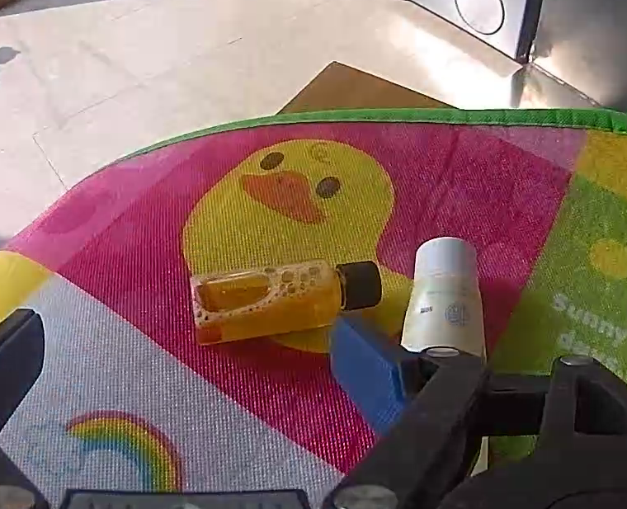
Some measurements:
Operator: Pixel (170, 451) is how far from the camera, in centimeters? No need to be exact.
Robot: That's 23 centimeters.
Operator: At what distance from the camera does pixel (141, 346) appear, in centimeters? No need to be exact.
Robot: Its depth is about 25 centimeters.
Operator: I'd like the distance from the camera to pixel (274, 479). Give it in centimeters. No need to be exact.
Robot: Looks like 22 centimeters.
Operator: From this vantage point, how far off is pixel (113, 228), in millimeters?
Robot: 303 millimeters, roughly.
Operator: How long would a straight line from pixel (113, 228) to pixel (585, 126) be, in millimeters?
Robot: They're about 273 millimeters apart.
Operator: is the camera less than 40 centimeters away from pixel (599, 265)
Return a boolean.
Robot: True
